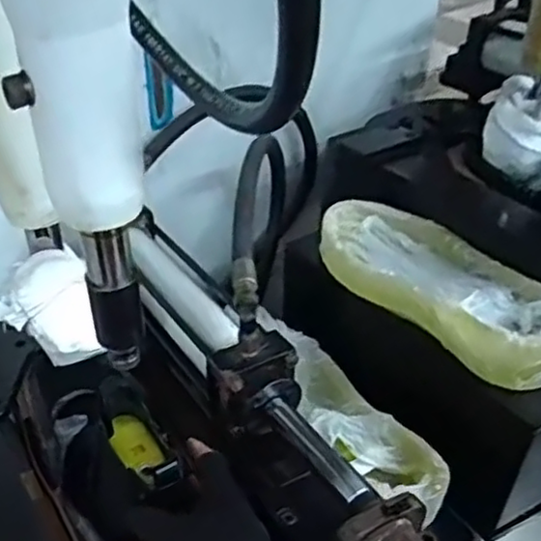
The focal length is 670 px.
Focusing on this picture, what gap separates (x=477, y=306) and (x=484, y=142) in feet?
0.868

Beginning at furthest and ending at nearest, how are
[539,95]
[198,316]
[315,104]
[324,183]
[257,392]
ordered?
[315,104] > [324,183] > [539,95] > [198,316] > [257,392]

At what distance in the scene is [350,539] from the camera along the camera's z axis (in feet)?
1.456

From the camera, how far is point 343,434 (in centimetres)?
61.6

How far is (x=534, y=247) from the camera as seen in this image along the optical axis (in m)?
0.695

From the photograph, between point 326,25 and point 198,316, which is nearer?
point 198,316

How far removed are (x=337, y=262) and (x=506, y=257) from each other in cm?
16.1

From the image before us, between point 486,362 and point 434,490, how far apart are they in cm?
12.1

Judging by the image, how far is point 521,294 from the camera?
68.4cm

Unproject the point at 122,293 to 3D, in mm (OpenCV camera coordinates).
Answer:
(-96, 15, 430)

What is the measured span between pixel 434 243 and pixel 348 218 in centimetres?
9.7

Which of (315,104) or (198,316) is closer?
(198,316)

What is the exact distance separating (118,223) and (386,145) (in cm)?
53.8

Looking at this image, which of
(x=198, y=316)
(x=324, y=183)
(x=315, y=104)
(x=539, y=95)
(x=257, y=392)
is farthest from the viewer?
(x=315, y=104)

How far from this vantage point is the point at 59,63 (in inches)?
13.06

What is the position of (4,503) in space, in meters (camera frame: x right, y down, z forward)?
(-0.228, 0.199, 0.528)

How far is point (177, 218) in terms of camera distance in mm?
892

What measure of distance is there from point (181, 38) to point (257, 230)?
247 mm

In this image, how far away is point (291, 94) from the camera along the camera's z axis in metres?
0.353

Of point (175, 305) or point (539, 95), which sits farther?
point (539, 95)

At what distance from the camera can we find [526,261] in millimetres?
692

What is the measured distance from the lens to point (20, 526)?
0.516 m

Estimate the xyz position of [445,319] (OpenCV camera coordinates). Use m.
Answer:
(0.157, 0.048, 0.646)
